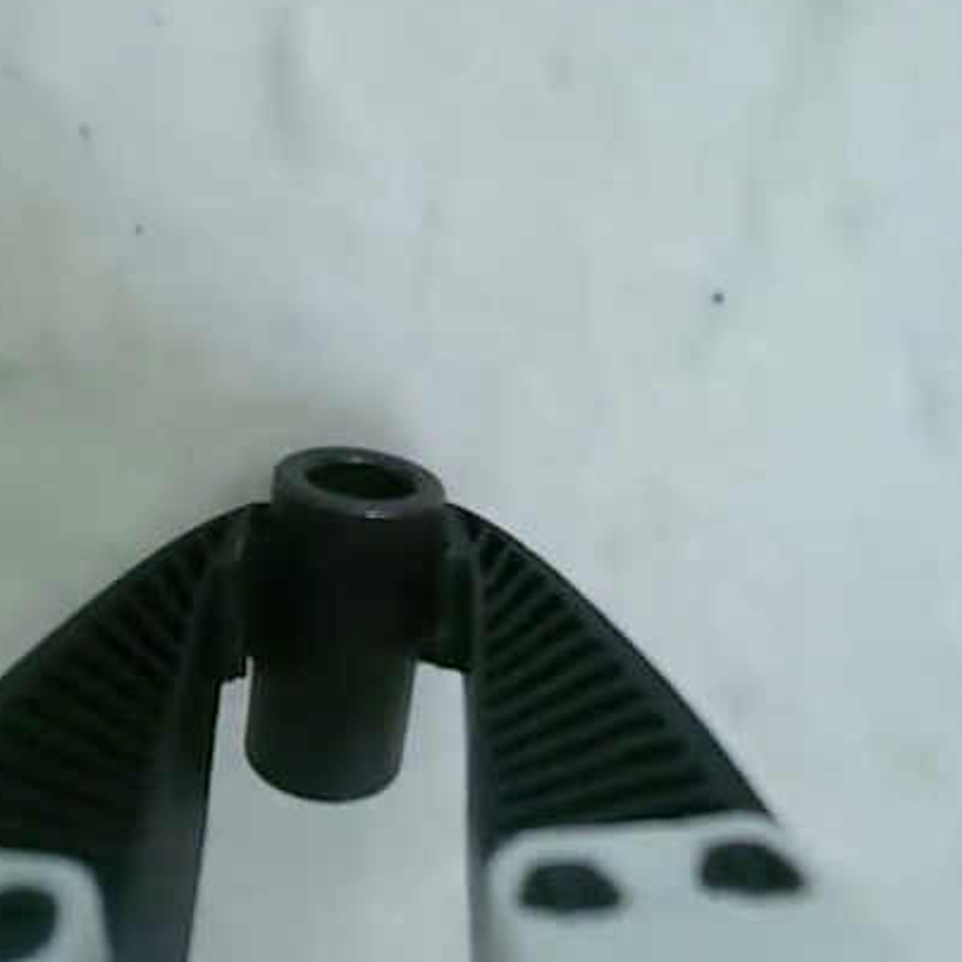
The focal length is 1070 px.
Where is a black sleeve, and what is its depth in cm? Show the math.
Location: (347, 614)
Edge pixels: (352, 449), (352, 800)
Size in pixels = 800 - 449 = 351 px
Real size ≈ 3.9 cm
Distance from the camera = focal length × real size / size in pixels = 1070 × 3.9 / 351 = 11.9 cm
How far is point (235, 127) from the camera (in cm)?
11.9
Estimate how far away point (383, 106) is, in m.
0.119
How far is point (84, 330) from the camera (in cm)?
12.4
